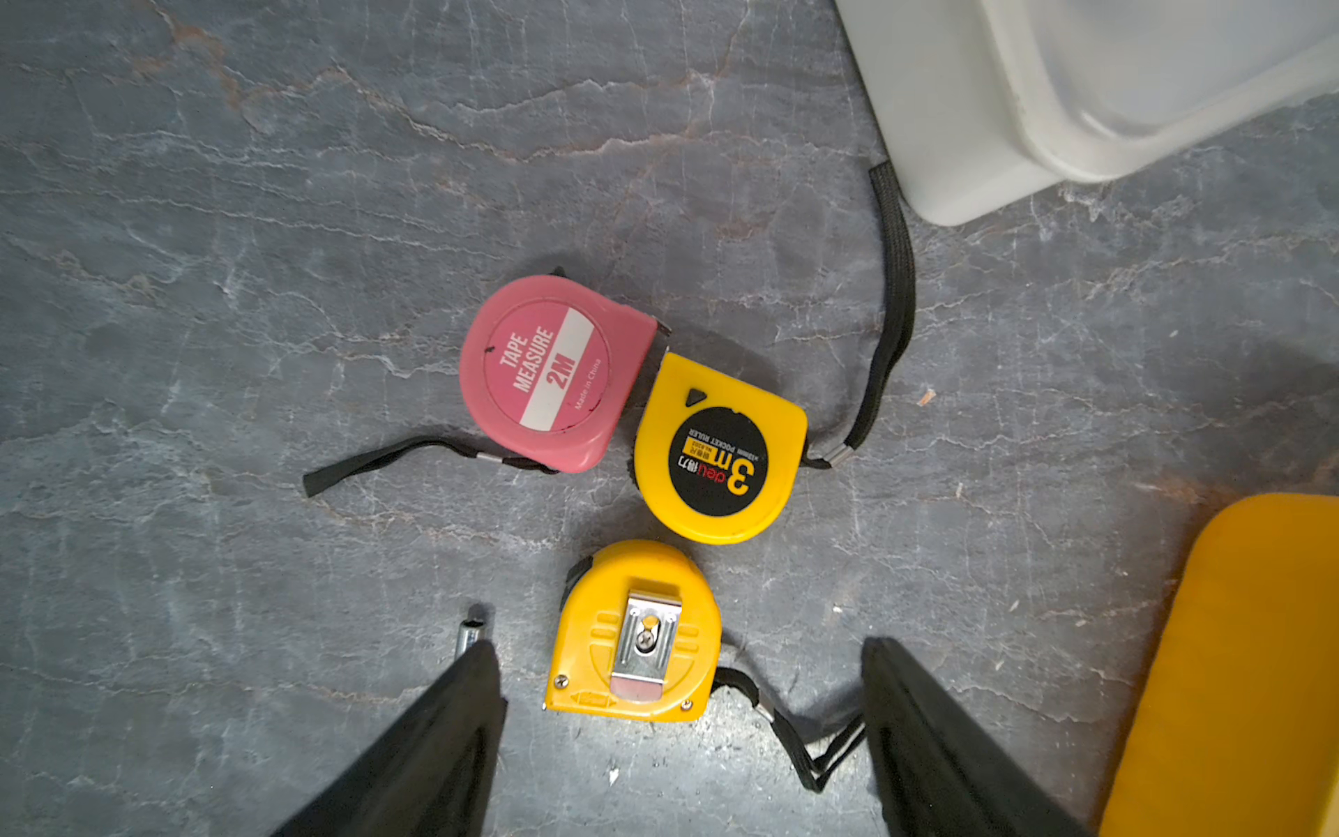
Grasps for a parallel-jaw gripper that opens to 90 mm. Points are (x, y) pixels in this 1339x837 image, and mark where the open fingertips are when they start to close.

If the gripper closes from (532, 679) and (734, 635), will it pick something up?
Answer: Yes

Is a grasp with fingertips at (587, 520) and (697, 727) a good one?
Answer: Yes

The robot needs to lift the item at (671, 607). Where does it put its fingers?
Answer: [[533, 605], [740, 628]]

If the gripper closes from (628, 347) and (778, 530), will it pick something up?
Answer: Yes

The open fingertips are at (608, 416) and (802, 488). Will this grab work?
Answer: Yes

